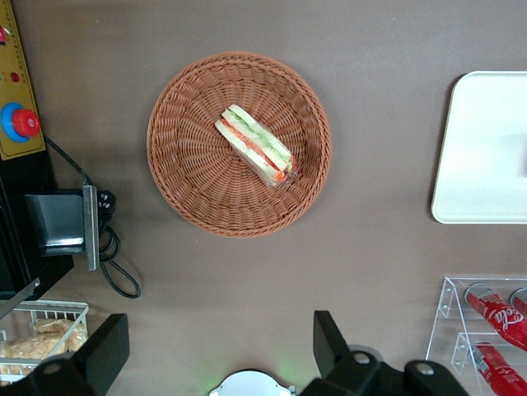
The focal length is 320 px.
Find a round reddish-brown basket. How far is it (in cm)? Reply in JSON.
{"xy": [190, 182], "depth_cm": 56.1}
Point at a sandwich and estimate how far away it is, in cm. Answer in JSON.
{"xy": [256, 146], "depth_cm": 45.6}
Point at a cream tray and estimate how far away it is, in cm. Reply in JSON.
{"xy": [486, 165], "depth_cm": 56.5}
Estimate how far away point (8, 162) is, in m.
0.462
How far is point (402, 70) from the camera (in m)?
0.517
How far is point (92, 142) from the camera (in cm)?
55.5
